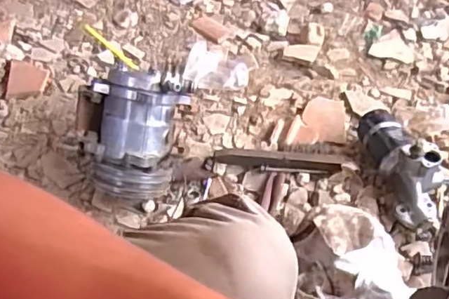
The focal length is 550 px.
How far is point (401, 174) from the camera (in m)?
0.934
